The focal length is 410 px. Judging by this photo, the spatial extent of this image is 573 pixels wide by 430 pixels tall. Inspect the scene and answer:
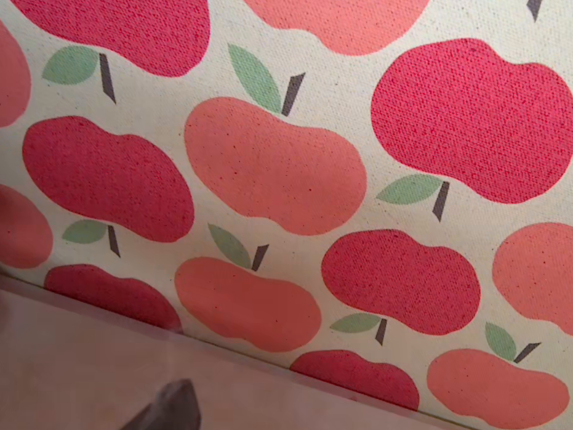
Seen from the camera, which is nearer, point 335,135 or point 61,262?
point 335,135

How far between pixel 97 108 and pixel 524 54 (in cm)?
42.0

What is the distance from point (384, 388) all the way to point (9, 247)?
0.522m

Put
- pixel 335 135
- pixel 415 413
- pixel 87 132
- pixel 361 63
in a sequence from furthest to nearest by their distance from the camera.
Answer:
pixel 415 413, pixel 87 132, pixel 335 135, pixel 361 63

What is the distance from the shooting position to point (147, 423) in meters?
0.098

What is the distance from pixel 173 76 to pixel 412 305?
353mm

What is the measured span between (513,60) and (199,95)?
297 mm

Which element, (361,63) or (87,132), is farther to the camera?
(87,132)

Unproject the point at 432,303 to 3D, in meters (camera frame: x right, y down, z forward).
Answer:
(0.179, 0.100, 0.485)

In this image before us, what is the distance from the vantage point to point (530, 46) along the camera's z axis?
29.5cm

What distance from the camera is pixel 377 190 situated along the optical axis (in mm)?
424

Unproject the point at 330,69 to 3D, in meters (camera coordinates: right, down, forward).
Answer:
(0.041, -0.124, 0.369)

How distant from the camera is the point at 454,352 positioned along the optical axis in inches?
20.37

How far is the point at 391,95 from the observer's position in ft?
1.188

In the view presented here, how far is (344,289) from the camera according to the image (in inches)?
20.33

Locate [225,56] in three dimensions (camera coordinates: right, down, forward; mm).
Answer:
(-52, -137, 397)

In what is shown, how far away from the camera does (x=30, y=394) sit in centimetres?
55.3

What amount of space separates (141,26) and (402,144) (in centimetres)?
25.9

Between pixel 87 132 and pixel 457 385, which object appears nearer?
pixel 87 132

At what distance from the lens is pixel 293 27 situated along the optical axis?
35.9 centimetres

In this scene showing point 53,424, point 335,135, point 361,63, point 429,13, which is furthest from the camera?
point 53,424

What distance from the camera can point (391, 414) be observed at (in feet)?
1.845

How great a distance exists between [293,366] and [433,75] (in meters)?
0.440
